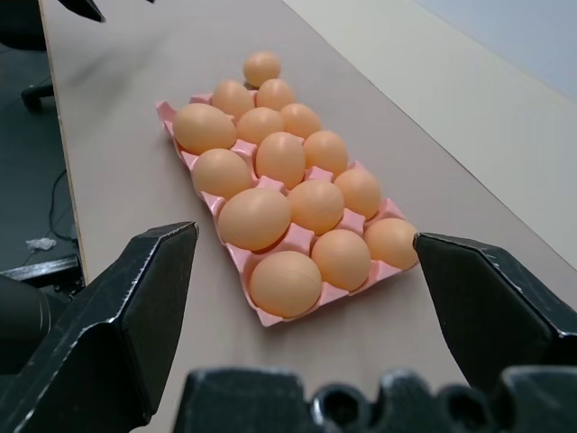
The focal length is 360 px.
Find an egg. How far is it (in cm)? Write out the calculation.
Position in the image: (285, 286)
Edges: (249, 284), (321, 284)
Apparent size = 321 − 249 = 72 px
Real size ≈ 4.2 cm
Distance from the camera = focal length × real size ÷ apparent size = 360 × 4.2 ÷ 72 = 21.0 cm
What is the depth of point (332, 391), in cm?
5.3
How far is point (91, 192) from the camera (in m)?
0.268
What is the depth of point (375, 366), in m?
0.211
